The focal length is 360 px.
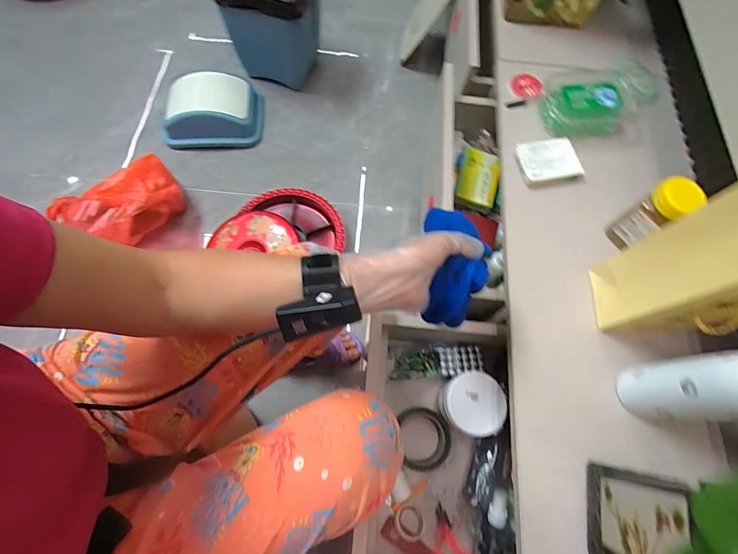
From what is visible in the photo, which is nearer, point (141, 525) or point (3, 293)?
point (3, 293)

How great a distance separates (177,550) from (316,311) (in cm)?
24.6

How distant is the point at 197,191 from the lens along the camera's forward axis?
39.51 inches

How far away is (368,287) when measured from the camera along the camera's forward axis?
13.27 inches

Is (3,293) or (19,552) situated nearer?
(19,552)

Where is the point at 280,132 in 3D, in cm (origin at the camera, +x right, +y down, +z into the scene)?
(-27.2, -44.2, 110.9)

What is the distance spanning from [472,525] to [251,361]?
0.458 m

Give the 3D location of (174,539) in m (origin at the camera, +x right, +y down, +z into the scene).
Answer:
(-0.174, 0.235, 0.324)

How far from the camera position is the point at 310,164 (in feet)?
3.455

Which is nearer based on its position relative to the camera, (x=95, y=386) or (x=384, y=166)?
(x=95, y=386)

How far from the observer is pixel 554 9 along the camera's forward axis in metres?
0.797

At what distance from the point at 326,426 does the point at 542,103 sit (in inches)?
27.23

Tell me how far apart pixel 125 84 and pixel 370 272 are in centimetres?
140.5

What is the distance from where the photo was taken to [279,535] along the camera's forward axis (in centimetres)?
31.8

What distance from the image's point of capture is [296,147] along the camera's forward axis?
42.77 inches

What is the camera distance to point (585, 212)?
62.3 centimetres

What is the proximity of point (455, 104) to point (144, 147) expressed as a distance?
88.1 cm

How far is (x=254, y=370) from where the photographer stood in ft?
1.321

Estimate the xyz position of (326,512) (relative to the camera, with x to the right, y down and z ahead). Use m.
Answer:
(-0.037, 0.207, 0.319)

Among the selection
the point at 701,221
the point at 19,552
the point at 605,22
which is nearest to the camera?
the point at 19,552

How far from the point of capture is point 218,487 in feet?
1.103

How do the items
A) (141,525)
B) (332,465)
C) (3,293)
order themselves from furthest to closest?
1. (141,525)
2. (332,465)
3. (3,293)

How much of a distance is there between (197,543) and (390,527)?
38.2 cm
